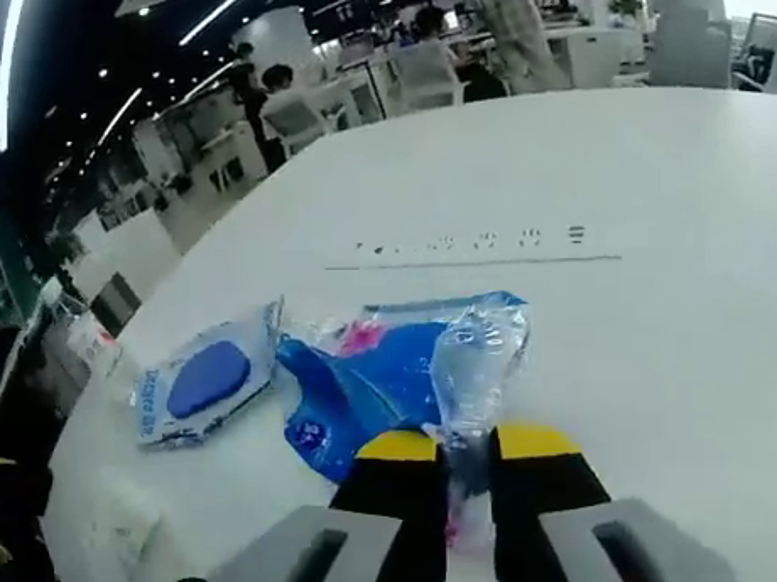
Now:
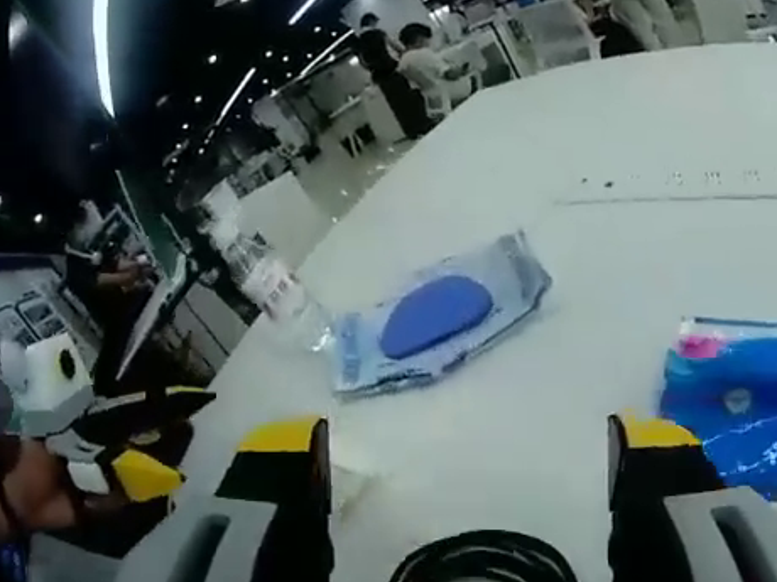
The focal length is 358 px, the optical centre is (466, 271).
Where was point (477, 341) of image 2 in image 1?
[230, 407]
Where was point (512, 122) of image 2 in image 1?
[331, 175]
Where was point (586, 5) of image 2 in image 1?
[462, 50]
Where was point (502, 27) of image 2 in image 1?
[377, 68]
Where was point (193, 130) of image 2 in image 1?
[76, 149]
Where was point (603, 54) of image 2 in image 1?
[465, 99]
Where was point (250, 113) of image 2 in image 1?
[131, 136]
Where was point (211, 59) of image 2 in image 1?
[102, 74]
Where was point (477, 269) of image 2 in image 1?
[242, 336]
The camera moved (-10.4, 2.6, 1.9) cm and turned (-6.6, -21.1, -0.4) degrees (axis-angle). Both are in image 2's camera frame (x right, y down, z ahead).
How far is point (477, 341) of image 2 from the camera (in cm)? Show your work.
Match in image 1: (230, 407)
Lens distortion: too large to triangulate
Depth ≈ 27.5 cm
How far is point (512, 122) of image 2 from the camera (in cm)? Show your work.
Match in image 1: (331, 175)
Lens distortion: too large to triangulate
Depth ≈ 63.3 cm
